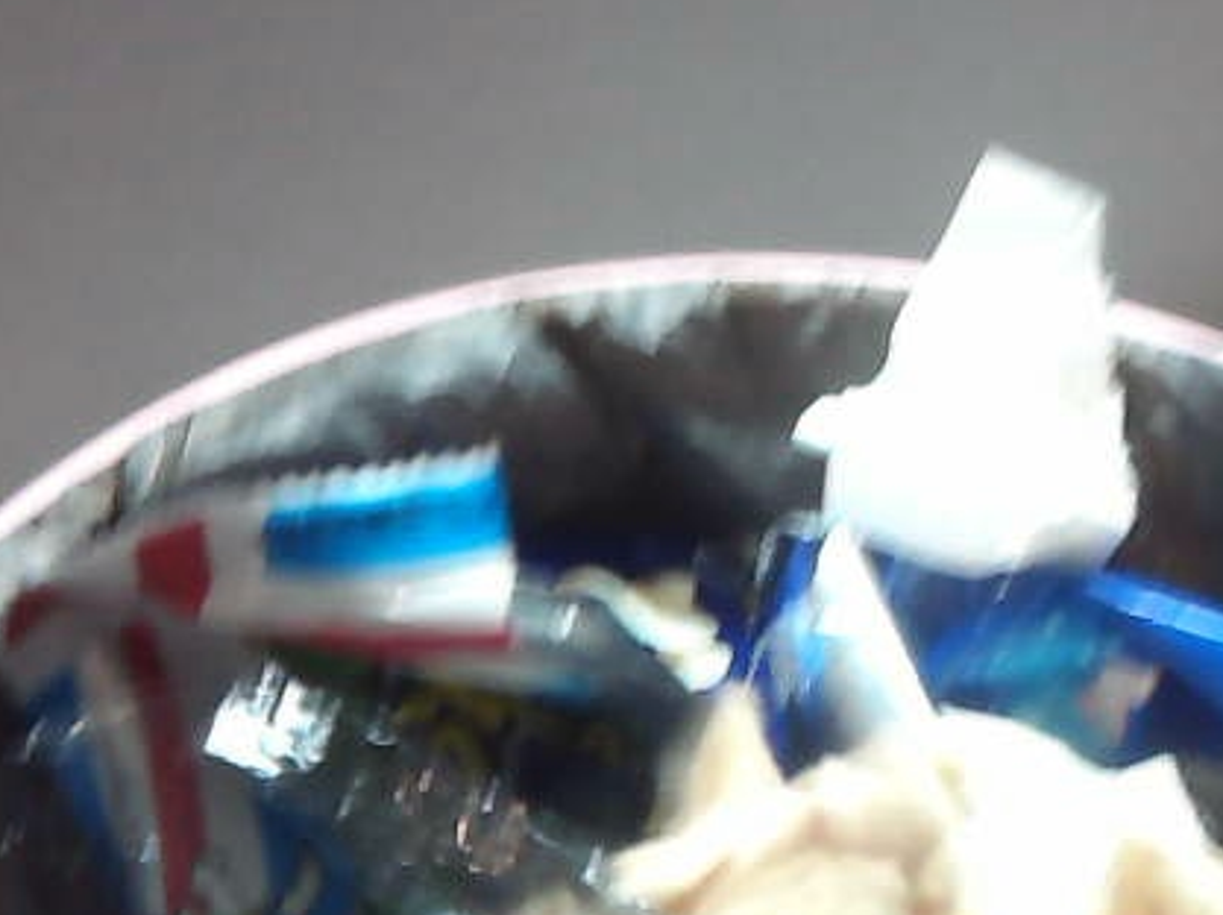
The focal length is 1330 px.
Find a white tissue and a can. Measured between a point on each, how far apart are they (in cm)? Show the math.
White tissue: pixel (992, 391), depth ~ 23.5 cm
Can: pixel (332, 347), depth ~ 23.0 cm
Difference across the image ~ 11.5 cm
Depth difference = 23.5 - 23.0 = 0.5 cm
Total distance = sqrt(difference across the image**2 + depth difference**2) = sqrt(11.5**2 + 0.5**2) = 11.5 cm
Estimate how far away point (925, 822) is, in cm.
15.6
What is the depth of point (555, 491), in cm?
24.2
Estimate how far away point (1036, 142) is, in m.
0.531
